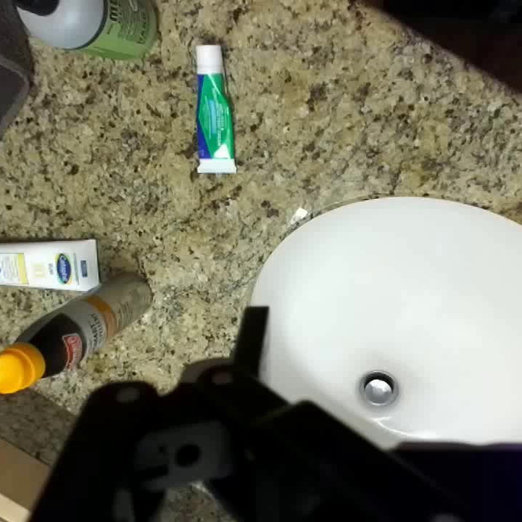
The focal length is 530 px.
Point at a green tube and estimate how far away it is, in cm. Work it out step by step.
Position in the image: (216, 120)
Endpoints: (212, 45), (217, 173)
Span in pixels = √((217 − 212)² + (173 − 45)²) = 128 px
Actual span ≈ 11.7 cm
Distance from the camera = focal length × actual span ÷ span in pixels = 530 × 11.7 ÷ 128 = 48.4 cm
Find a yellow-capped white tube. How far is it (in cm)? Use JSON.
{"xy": [29, 265], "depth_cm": 56.0}
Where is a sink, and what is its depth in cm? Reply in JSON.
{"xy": [436, 290], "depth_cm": 53.5}
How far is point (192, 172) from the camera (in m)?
0.54
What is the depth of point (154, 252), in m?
0.57
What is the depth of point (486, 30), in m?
1.20
